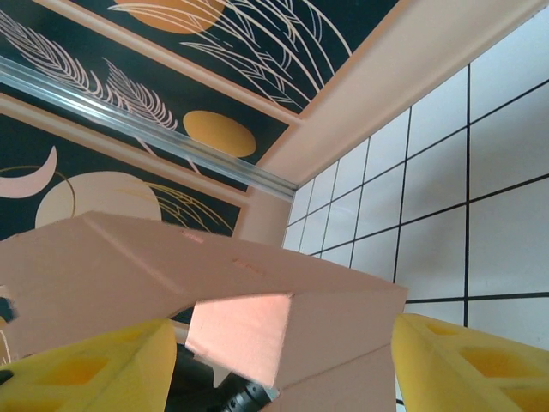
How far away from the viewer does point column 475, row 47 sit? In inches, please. 16.7in
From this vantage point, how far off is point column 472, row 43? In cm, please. 42.7cm
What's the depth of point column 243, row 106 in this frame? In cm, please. 68.0cm
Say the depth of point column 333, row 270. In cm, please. 24.8cm
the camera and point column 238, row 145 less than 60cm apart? no
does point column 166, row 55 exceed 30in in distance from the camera no
